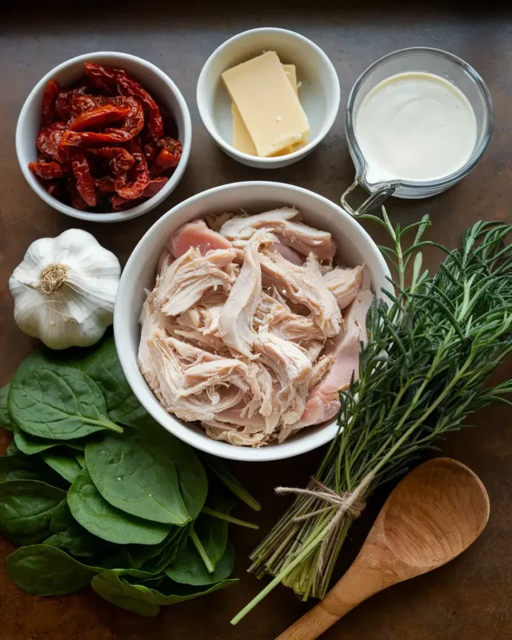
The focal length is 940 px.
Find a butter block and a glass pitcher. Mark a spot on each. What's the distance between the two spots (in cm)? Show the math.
Butter block: at (267, 104), depth ≈ 54.3 cm
Glass pitcher: at (428, 65), depth ≈ 55.7 cm
Gap in the image plane ≈ 9.9 cm
Depth gap = 55.7 - 54.3 = 1.4 cm
Straight-line distance = √(gap in the image plane² + depth gap²) = √(9.9² + 1.4²) = 10.0 cm
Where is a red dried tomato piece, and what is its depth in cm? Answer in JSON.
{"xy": [95, 138], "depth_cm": 52.1}
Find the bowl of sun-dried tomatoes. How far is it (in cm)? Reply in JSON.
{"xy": [104, 136], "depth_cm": 52.0}
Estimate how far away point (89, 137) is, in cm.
52.0
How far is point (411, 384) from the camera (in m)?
0.48
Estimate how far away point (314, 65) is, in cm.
55.2
